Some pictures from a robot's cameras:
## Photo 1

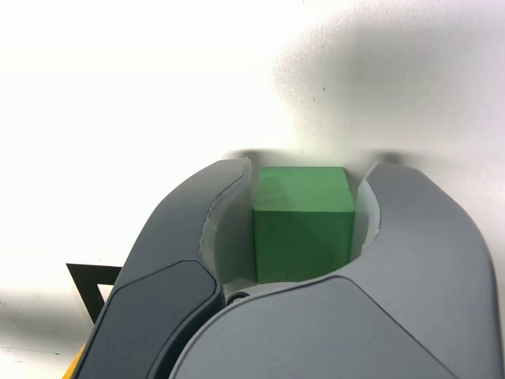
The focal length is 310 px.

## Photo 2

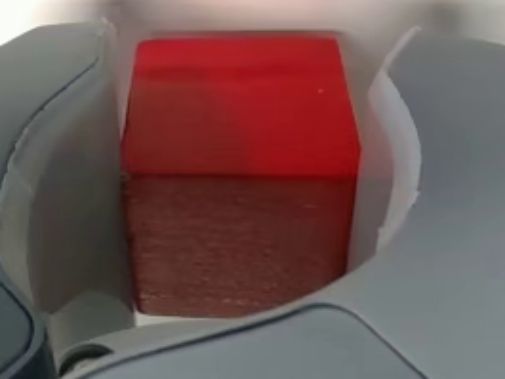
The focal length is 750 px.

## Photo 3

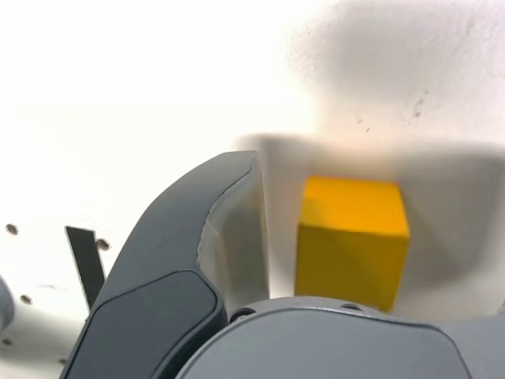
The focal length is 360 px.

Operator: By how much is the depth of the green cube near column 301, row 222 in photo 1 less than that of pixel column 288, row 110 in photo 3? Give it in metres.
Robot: 0.043 metres
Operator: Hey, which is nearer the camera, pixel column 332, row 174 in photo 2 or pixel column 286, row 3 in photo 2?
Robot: Pixel column 332, row 174 in photo 2
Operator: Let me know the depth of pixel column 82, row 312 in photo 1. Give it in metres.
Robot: 0.239 metres
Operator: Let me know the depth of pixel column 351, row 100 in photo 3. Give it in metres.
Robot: 0.148 metres
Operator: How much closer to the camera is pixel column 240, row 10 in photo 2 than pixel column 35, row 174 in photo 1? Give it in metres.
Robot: 0.026 metres
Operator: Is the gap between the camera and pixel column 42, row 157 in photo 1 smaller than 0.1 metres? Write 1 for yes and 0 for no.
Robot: 0
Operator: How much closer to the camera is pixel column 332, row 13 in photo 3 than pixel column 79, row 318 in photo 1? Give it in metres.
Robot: 0.109 metres
